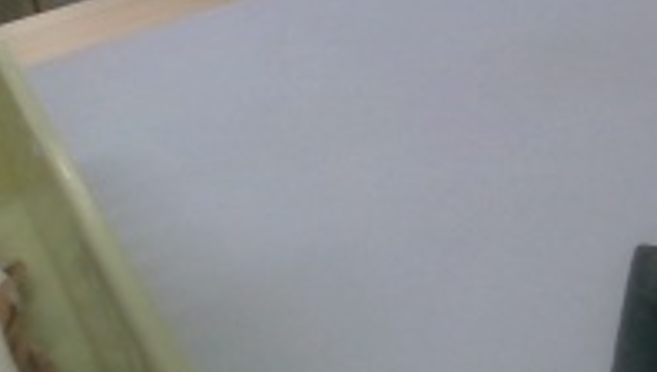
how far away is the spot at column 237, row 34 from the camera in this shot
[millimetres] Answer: 417 millimetres
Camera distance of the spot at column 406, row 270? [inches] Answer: 11.1 inches
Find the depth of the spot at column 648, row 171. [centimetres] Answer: 33.6 centimetres
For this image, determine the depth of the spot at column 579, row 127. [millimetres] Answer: 358 millimetres
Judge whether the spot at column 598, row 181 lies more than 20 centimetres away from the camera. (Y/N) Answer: Y
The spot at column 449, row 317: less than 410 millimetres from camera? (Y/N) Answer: Y
